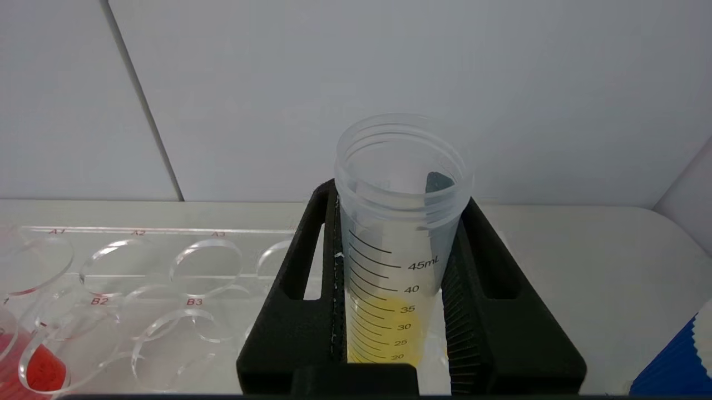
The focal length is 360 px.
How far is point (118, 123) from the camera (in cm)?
24.3
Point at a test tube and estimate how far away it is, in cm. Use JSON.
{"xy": [424, 204], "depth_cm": 9.8}
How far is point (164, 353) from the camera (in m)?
0.191
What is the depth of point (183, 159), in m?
0.265
